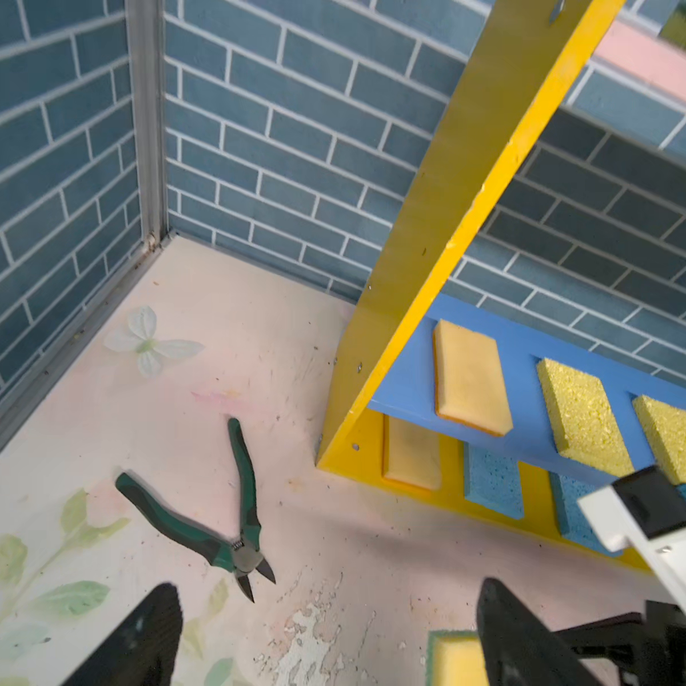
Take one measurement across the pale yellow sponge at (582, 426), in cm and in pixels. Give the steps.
Actual size ≈ 12.1 cm
Edge pixels: (559, 363), (599, 469)
Size in the image = √((599 − 559)² + (469 − 363)²) = 113 px
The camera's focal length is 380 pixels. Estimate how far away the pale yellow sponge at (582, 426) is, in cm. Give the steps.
Depth = focal length × actual size ÷ size in the image = 380 × 12.1 ÷ 113 = 40.7 cm
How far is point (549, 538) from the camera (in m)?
0.49
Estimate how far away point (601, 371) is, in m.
0.50
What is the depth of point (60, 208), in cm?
44.5
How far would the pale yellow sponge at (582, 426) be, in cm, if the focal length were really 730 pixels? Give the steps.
Depth = focal length × actual size ÷ size in the image = 730 × 12.1 ÷ 113 = 78.2 cm
